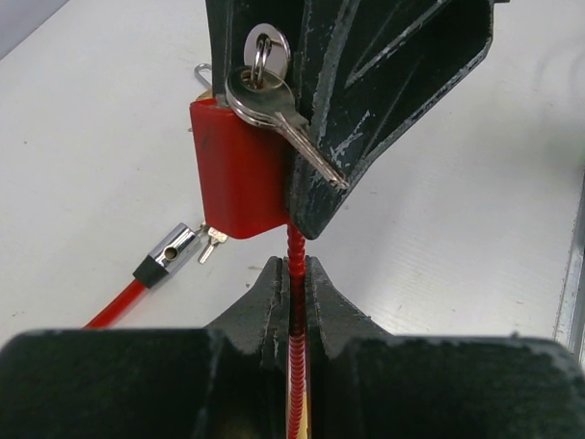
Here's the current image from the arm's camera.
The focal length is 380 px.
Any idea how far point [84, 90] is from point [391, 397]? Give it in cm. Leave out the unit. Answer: 53.7
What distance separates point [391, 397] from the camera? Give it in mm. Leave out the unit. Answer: 31
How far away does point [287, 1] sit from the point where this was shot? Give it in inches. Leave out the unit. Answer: 3.8
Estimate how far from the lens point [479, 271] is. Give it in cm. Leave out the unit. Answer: 30.6
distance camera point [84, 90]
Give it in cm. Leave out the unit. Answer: 46.5
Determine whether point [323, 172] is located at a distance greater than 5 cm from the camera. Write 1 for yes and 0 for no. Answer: 1
